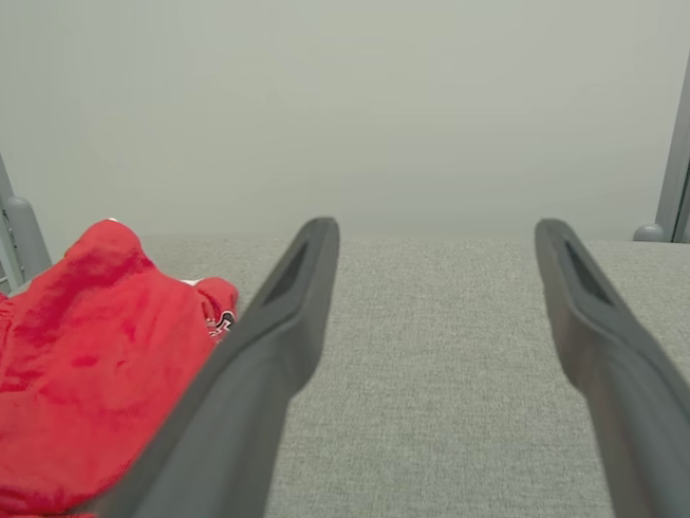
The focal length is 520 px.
depth at the spot at pixel [684, 38]:
21.3 inches
estimated depth of the spot at pixel [495, 258]:
16.3 inches
camera distance the spot at pixel [421, 460] minus the spot at pixel [269, 411]:
6.8 inches
depth margin the spot at pixel [149, 402] over the spot at pixel [473, 457]:
1.4 inches
the spot at pixel [77, 464] depth value:
10.1 inches
line length the spot at pixel [473, 457] to the spot at pixel [684, 38]:
23.1 inches
